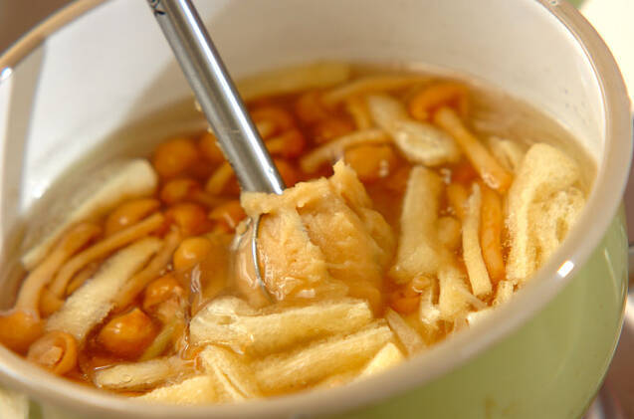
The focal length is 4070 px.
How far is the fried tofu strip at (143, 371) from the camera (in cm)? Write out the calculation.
Edges: (94, 383), (193, 367)
Physical span ≈ 2.6 cm
Apparent span = √((193 - 94)² + (383 - 367)²) = 100 px
Distance from the camera = focal length · physical span / apparent span = 4070 · 2.6 / 100 = 105.8 cm
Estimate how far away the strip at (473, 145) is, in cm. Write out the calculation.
Edges: (437, 111), (507, 189)
Physical span ≈ 2.8 cm
Apparent span = √((507 - 437)² + (189 - 111)²) = 105 px
Distance from the camera = focal length · physical span / apparent span = 4070 · 2.8 / 105 = 108.5 cm
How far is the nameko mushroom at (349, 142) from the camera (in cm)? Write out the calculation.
Edges: (300, 165), (384, 132)
Physical span ≈ 2.5 cm
Apparent span = √((384 - 300)² + (165 - 132)²) = 90 px
Distance from the camera = focal length · physical span / apparent span = 4070 · 2.5 / 90 = 113.1 cm
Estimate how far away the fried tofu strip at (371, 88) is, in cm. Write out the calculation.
Edges: (324, 97), (425, 76)
Physical span ≈ 2.9 cm
Apparent span = √((425 - 324)² + (97 - 76)²) = 103 px
Distance from the camera = focal length · physical span / apparent span = 4070 · 2.9 / 103 = 114.6 cm
